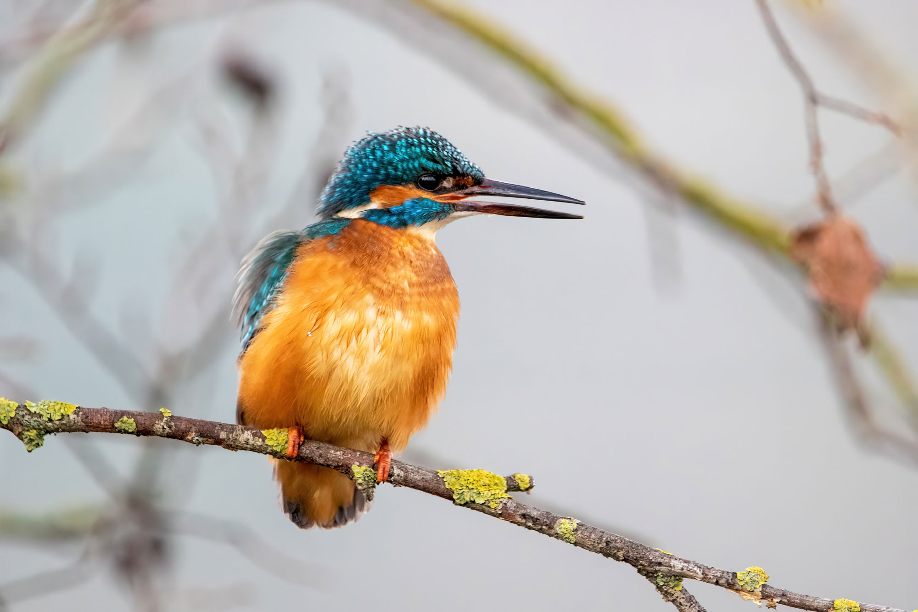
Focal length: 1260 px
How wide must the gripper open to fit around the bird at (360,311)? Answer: Roughly 6.7 centimeters.
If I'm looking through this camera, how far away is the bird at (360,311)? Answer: Roughly 35.9 centimeters.
